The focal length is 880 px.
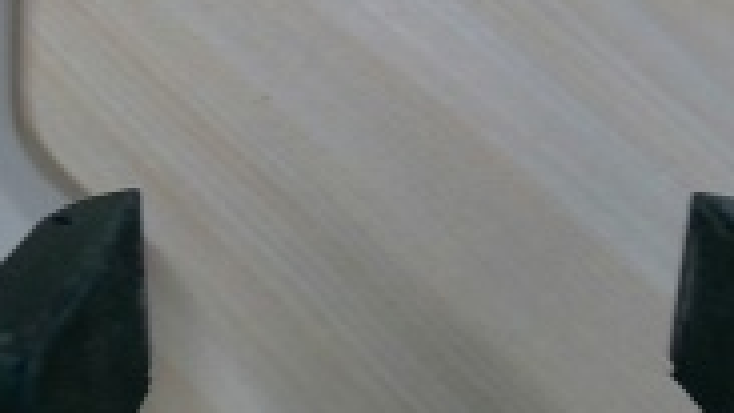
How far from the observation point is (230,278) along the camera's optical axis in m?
0.18

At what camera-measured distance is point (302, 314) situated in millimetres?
182

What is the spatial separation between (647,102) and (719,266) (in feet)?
0.34

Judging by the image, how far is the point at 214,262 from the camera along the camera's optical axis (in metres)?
0.19

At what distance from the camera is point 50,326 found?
0.236ft

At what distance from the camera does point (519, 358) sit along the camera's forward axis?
178 mm

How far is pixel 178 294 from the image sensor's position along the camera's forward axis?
0.18m

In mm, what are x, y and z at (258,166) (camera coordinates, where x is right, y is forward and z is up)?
(-24, 193, 9)

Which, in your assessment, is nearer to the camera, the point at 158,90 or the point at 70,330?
the point at 70,330

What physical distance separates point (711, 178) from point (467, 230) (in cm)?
5.3

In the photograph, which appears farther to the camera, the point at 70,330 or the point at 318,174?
the point at 318,174

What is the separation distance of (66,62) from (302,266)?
0.250ft

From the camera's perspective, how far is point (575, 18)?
0.20 metres

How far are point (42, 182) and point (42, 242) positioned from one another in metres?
0.10

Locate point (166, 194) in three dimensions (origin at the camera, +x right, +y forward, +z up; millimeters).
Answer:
(-45, 192, 3)

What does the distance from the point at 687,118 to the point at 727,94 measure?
0.01 meters

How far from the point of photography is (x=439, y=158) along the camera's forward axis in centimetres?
19.2

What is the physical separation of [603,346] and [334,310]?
5.5 centimetres

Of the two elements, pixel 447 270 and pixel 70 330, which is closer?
pixel 70 330

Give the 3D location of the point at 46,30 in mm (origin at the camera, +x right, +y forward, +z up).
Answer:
(-77, 206, 42)

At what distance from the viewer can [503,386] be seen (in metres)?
0.18
